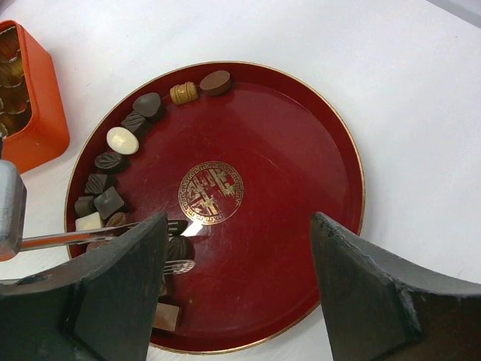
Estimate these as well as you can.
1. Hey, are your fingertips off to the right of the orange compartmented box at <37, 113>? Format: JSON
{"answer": true}
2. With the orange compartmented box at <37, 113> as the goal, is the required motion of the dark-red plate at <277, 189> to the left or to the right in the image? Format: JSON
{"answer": "left"}
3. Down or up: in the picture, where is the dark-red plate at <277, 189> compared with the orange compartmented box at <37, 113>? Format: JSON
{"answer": "down"}
